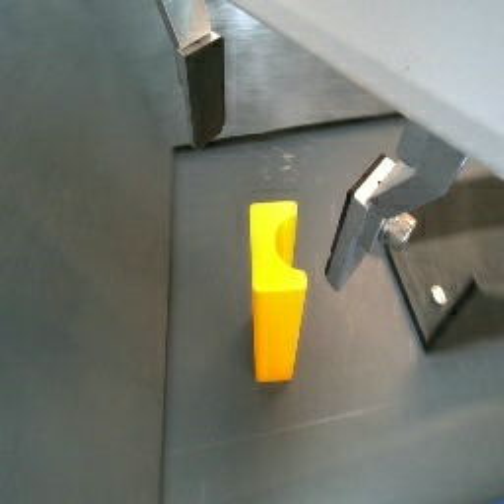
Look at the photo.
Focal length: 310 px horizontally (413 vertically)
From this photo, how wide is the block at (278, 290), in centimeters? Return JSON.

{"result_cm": 2.8}

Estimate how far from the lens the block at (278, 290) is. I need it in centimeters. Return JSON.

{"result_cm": 16.2}

